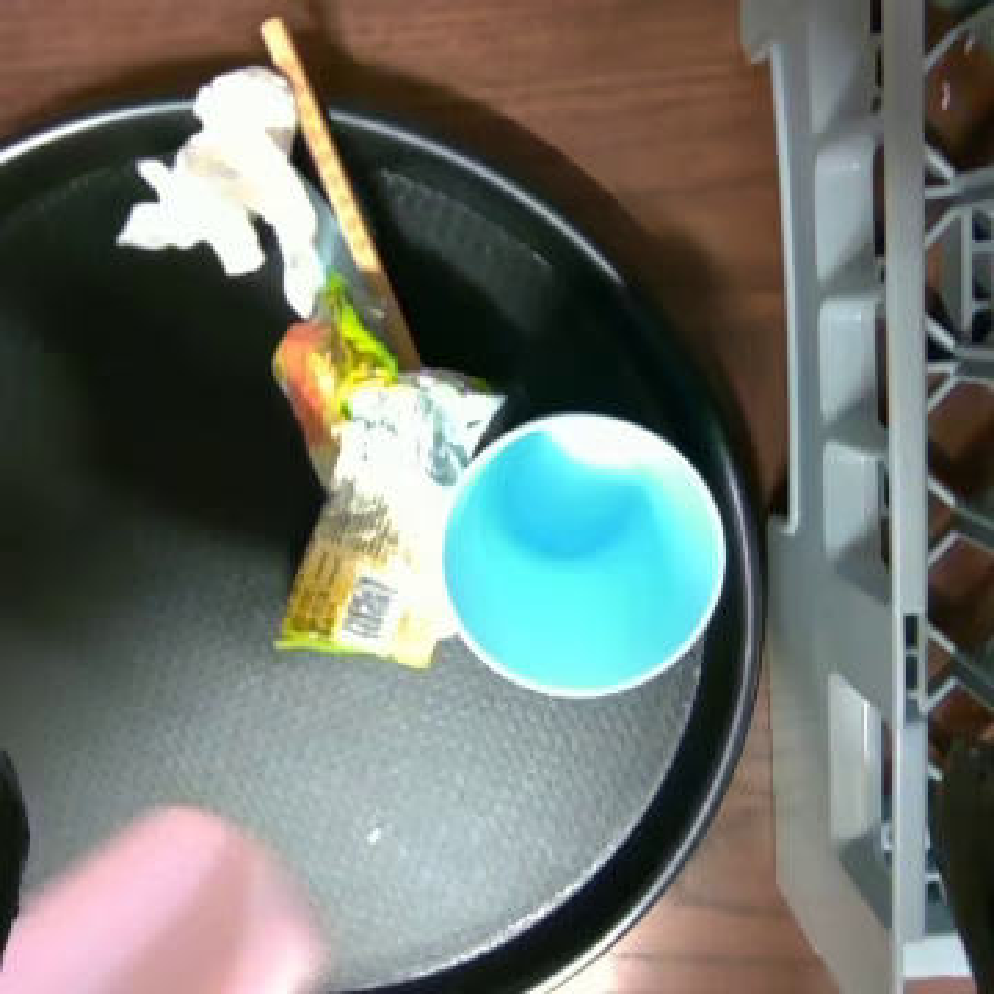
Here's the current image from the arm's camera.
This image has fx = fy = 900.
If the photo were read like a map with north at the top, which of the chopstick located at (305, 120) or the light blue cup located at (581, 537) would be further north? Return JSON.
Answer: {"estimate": "the chopstick"}
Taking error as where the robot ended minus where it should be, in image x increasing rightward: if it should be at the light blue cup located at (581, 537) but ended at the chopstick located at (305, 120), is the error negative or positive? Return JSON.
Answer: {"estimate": "negative"}
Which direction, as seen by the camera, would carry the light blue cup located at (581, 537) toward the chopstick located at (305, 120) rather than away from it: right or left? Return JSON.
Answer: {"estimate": "left"}
